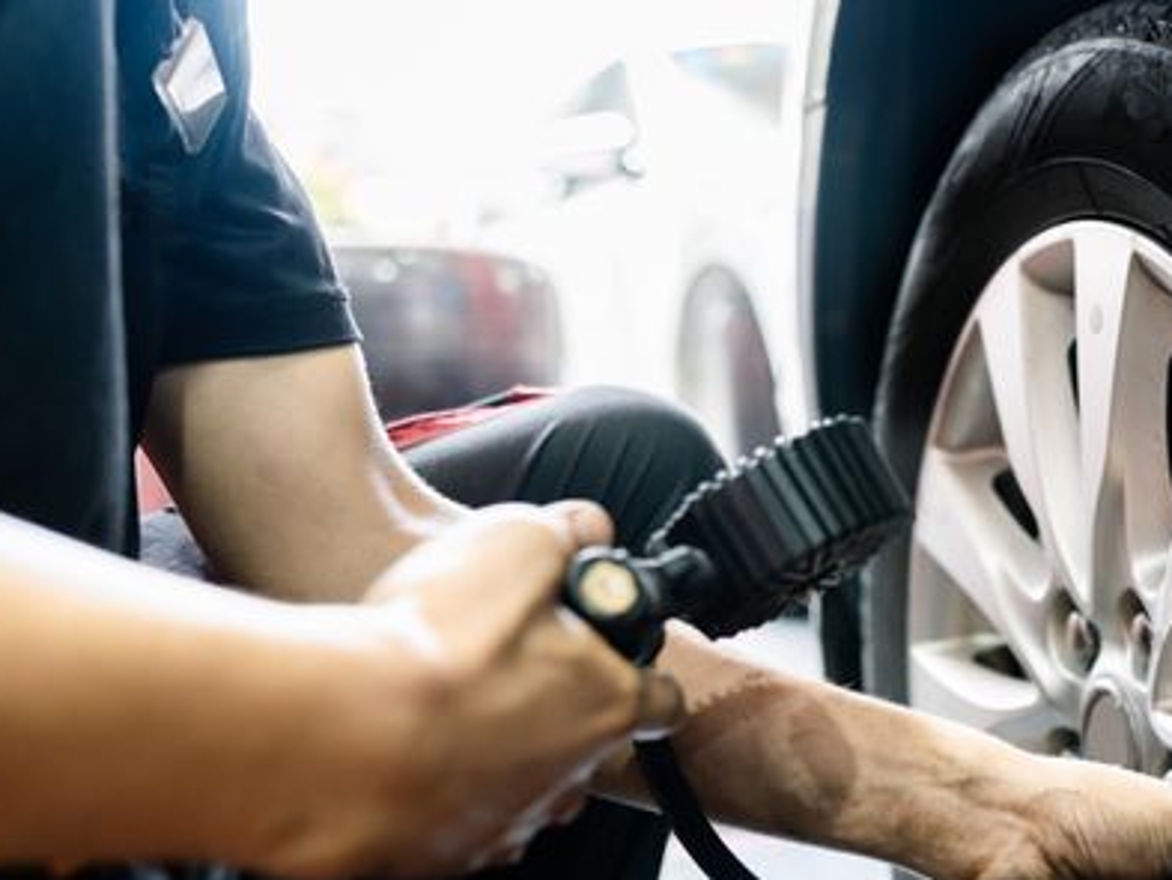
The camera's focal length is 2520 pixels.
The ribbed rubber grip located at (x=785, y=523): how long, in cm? 11.1 centimeters
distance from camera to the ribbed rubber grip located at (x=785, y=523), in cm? 112.0 centimeters
